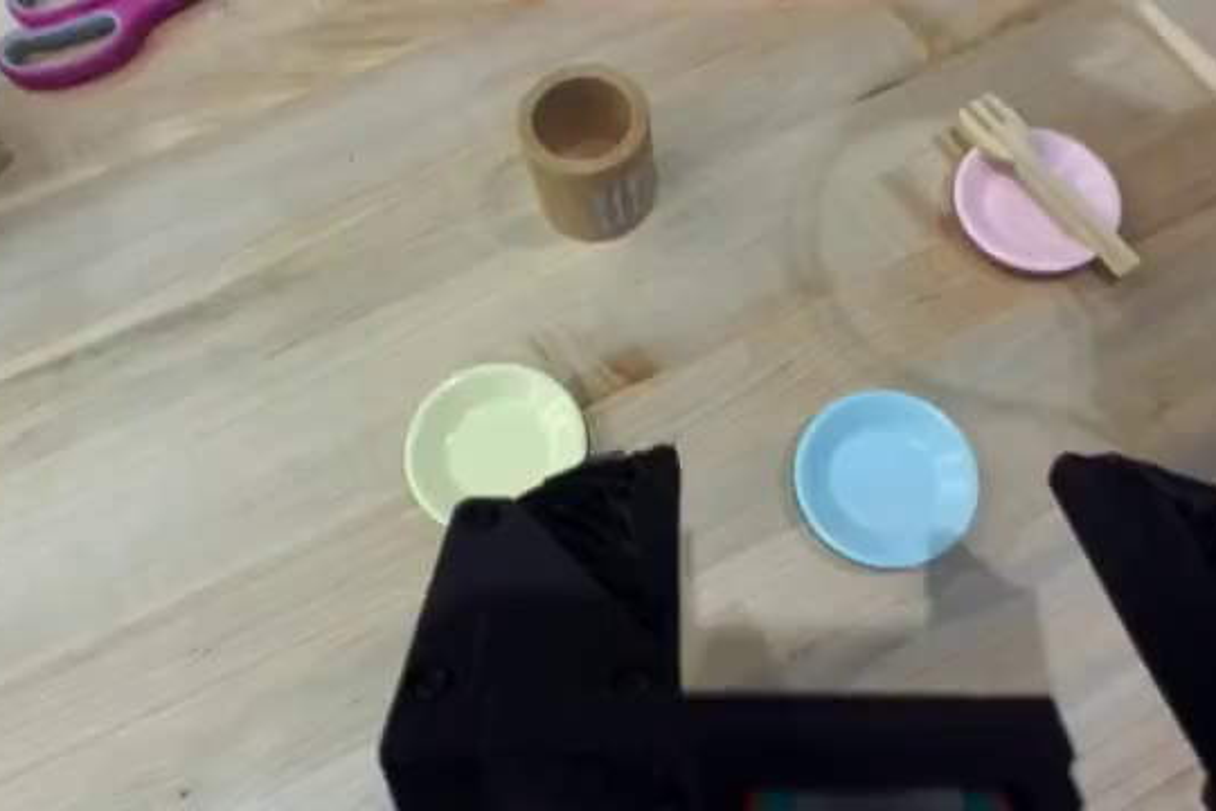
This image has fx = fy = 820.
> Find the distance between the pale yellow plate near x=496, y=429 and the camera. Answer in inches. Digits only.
14.6
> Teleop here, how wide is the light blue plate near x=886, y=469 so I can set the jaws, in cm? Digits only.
7.9
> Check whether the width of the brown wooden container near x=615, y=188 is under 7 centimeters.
Yes.
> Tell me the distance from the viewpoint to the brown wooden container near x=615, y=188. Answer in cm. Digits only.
36.9
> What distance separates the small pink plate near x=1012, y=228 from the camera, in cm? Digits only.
39.9
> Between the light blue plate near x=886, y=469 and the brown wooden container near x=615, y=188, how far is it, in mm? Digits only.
174
